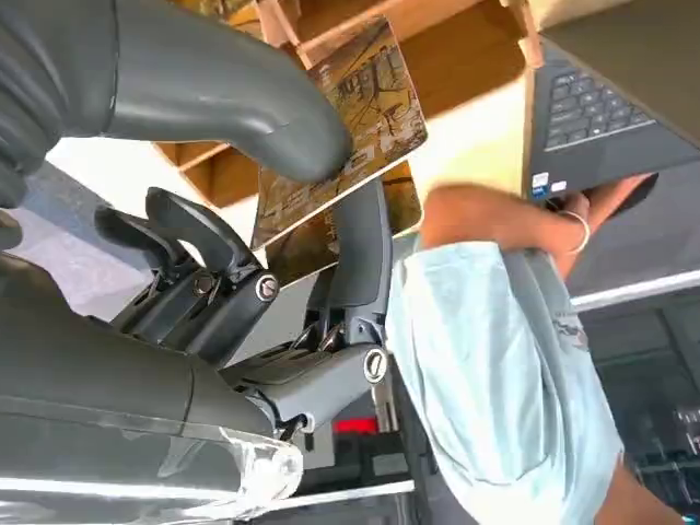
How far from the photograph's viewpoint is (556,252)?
2.050 ft

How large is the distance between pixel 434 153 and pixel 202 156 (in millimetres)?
290

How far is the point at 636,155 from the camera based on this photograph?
53.9cm

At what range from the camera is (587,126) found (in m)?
0.479

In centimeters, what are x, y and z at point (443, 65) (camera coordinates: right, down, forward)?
(5.1, -10.8, 26.0)

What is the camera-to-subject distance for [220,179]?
0.304m

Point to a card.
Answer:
[341, 121]

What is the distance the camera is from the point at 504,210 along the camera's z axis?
58.6 centimetres

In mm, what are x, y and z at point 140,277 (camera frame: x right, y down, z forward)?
(-879, 62, 1962)

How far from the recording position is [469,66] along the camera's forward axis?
0.253 metres

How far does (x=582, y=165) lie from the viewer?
0.541 metres

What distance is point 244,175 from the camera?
294 millimetres
